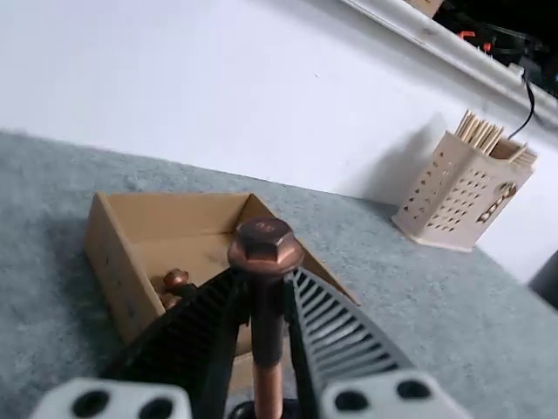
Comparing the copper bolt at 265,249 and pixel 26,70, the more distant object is pixel 26,70.
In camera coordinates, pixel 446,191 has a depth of 569 millimetres.
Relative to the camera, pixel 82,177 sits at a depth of 387 millimetres.
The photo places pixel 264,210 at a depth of 380 millimetres.
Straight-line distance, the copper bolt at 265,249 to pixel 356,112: 490 millimetres.
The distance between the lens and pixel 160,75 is 425 millimetres.
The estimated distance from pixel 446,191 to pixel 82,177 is 471 millimetres.
